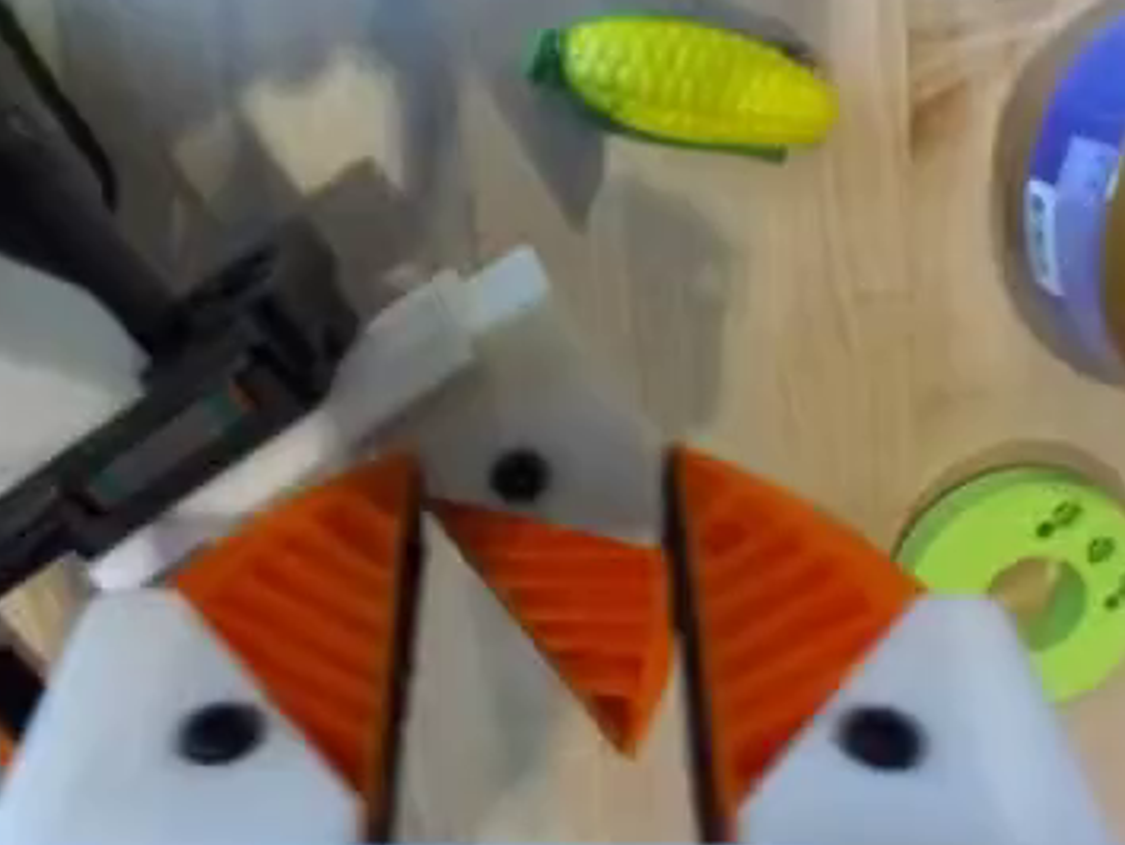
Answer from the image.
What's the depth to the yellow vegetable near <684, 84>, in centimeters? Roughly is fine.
~32 centimeters
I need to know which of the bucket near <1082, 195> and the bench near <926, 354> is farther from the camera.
The bench
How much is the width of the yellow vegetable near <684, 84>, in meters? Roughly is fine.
~0.03 meters
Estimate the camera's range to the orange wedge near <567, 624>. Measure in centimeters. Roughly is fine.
~22 centimeters
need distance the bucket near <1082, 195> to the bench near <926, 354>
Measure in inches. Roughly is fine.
~4 inches
